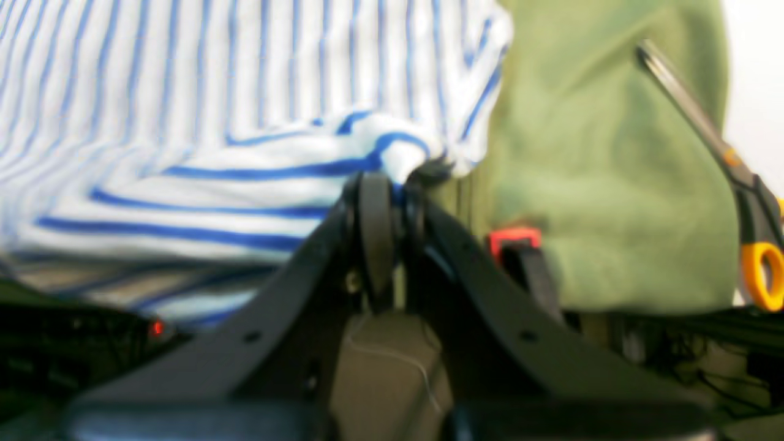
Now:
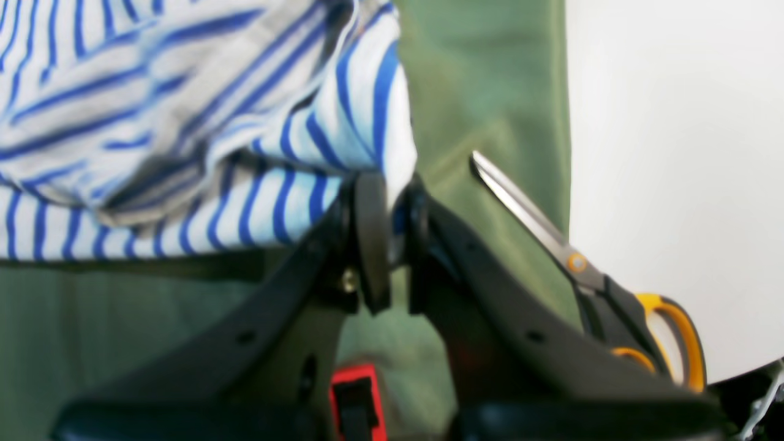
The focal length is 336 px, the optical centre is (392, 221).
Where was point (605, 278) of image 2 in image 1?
[754, 177]
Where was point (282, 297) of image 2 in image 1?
on the gripper
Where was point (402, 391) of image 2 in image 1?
[560, 257]
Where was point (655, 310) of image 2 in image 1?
out of view
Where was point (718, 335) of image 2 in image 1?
out of view
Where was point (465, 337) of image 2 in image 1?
on the gripper
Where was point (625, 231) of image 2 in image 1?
[774, 140]
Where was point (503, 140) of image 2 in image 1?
[668, 34]
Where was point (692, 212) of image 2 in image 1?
out of view
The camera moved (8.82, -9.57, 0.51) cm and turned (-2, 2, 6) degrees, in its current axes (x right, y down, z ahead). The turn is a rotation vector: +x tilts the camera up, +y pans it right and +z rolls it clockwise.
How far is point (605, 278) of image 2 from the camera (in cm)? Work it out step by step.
Match in image 1: (754, 177)
Lens distortion: small
Without the rotation = (754, 177) rotated by (2, -2, -6) degrees = (725, 131)
Disparity in y = 131 - 278 = -147 px
Pixels from centre = 131 - 221 = -90 px
Depth = (focal length · move down - pixels from centre · move ahead) / disparity = (336 · (-9.57) - (-90) · 0.51) / (-147) = (-3215.52 - (-45.9)) / (-147) = -3169.62 / (-147) = 21.6 cm
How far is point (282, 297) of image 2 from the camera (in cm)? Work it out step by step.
Match in image 1: it moves with the camera, so can't triangulate
Estimated depth ≈ 6.9 cm
